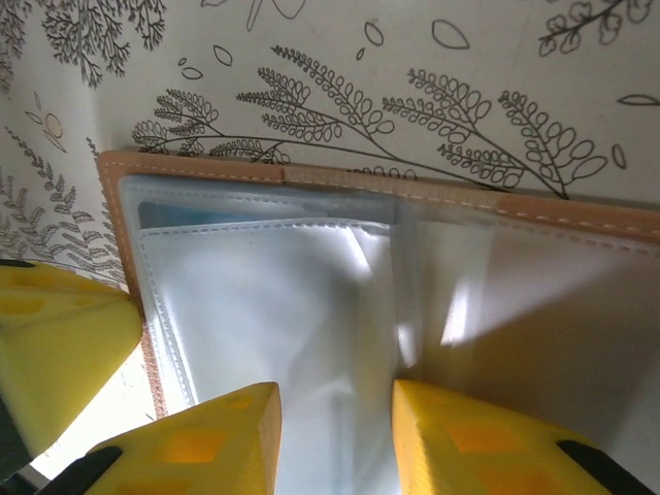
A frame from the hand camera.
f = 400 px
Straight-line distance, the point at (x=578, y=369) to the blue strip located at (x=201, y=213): 8.7 centimeters.
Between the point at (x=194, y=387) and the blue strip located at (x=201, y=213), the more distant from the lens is the point at (x=194, y=387).
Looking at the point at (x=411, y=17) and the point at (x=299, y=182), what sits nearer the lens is the point at (x=411, y=17).
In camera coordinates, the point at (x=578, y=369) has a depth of 7.4 centimeters.
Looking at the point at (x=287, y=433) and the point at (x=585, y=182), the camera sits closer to the point at (x=585, y=182).
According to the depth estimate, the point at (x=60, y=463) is 24.6 centimeters from the camera.
